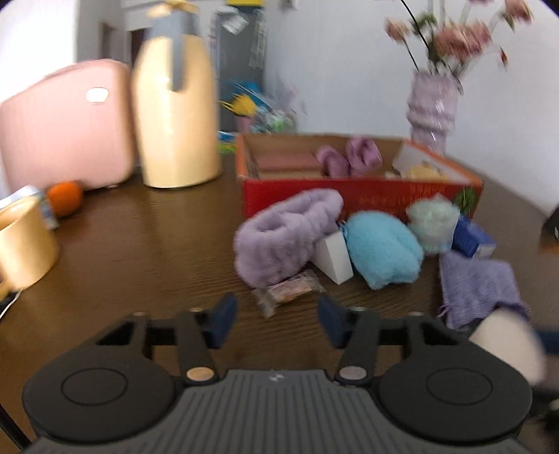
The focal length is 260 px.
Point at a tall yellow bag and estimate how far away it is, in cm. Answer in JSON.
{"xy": [176, 115], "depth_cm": 33.2}
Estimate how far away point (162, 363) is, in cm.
15.0
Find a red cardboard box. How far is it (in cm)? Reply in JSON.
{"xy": [360, 194], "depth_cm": 26.0}
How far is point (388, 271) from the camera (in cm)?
20.7
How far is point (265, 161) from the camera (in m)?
0.408
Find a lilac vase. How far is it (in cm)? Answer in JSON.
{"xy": [433, 111], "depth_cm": 49.2}
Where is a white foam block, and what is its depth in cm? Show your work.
Pixel: (333, 256)
Edges: (313, 264), (348, 254)
Size in pixels = √((348 - 313)² + (264 - 254)²) = 36 px
Real size ≈ 3.3 cm
Distance from the camera = focal length × real size / size in pixels = 260 × 3.3 / 36 = 23.8 cm
